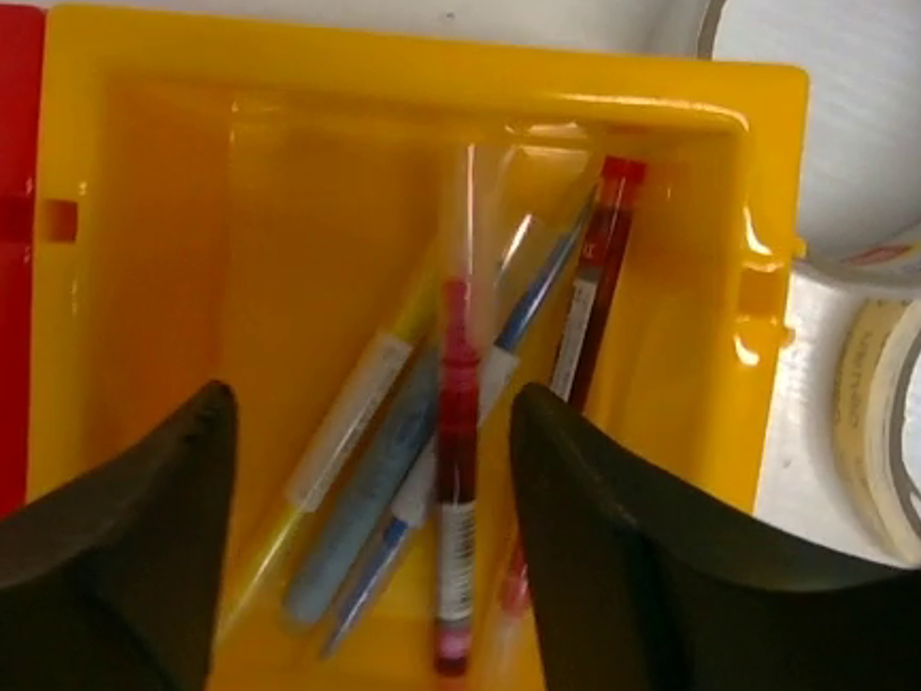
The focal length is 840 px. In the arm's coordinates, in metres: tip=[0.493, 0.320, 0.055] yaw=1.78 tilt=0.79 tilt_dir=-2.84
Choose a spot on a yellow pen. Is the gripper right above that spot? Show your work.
Yellow pen: at (381, 362)
Going straight down, the gripper lands at: (397, 355)
Error right in the picture: about -0.004 m
Error up in the picture: about -0.002 m
Picture right, in the arm's axes = (cos(yaw), sin(yaw)) = (cos(1.78), sin(1.78)) = (-0.208, 0.978)
Picture up, in the arm's axes = (-sin(yaw), cos(yaw)) = (-0.978, -0.208)
Move = error right * picture right + error up * picture up = -0.004 * (-0.208, 0.978) + (-0.002) * (-0.978, -0.208) = (0.003, -0.003) m
Target = tip + move = (0.493, 0.320) + (0.003, -0.003) = (0.496, 0.317) m
Length of the move = sqrt(0.003^2 + (-0.003)^2) = 0.004 m
Lined up (within 0.02 m)? 0.004 < 0.02, so yes
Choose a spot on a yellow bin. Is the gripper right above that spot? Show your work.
Yellow bin: at (239, 175)
Going straight down, the gripper lands at: (397, 355)
Error right in the picture: about -0.039 m
Error up in the picture: about 0.044 m
Picture right, in the arm's axes = (cos(yaw), sin(yaw)) = (cos(1.78), sin(1.78)) = (-0.208, 0.978)
Picture up, in the arm's axes = (-sin(yaw), cos(yaw)) = (-0.978, -0.208)
Move = error right * picture right + error up * picture up = -0.039 * (-0.208, 0.978) + 0.044 * (-0.978, -0.208) = (-0.035, -0.047) m
Target = tip + move = (0.493, 0.320) + (-0.035, -0.047) = (0.458, 0.273) m
Length of the move = sqrt((-0.035)^2 + (-0.047)^2) = 0.059 m
Lined up (within 0.02 m)? 0.059 >= 0.02, so no
